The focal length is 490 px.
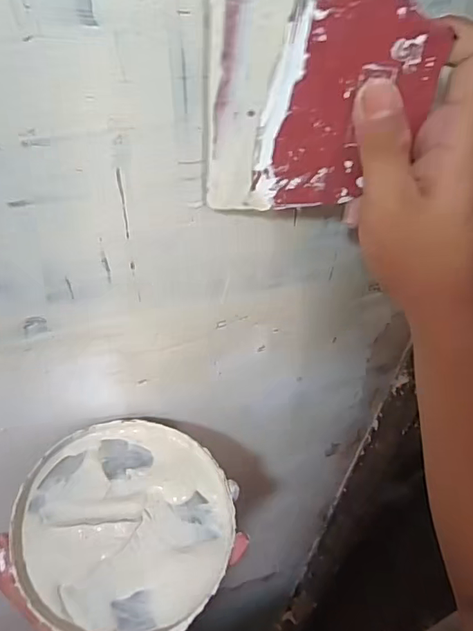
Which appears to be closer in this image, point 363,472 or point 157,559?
point 157,559

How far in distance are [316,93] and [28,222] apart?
0.161m

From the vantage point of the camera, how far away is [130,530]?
0.336 m

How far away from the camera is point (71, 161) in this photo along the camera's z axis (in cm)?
25.0

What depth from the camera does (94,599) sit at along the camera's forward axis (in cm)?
30.7

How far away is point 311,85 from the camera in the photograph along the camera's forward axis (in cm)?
23.8

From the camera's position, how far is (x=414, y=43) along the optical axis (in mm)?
221

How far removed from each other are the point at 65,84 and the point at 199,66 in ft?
0.209

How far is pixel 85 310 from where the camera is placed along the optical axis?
0.315 metres

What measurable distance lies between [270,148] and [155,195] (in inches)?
2.74

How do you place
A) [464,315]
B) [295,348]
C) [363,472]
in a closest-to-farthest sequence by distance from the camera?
1. [464,315]
2. [295,348]
3. [363,472]

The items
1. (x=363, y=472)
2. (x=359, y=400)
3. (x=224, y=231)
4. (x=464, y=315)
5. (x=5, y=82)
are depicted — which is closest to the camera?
(x=5, y=82)

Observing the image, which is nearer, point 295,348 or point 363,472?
point 295,348

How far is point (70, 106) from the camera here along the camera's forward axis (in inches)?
9.16

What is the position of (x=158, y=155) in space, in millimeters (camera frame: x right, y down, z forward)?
(-42, -85, 264)

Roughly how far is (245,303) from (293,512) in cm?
43.3

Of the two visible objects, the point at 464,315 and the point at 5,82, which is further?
the point at 464,315

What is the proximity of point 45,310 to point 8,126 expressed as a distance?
0.374 ft

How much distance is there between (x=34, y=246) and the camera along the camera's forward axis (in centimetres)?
27.1

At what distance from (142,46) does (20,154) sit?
0.077m

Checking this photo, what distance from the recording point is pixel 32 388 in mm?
345

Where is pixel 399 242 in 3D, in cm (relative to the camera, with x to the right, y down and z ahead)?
(8.1, -3.6, 24.6)

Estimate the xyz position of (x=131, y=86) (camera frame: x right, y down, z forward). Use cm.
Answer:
(-5.0, -10.8, 23.6)
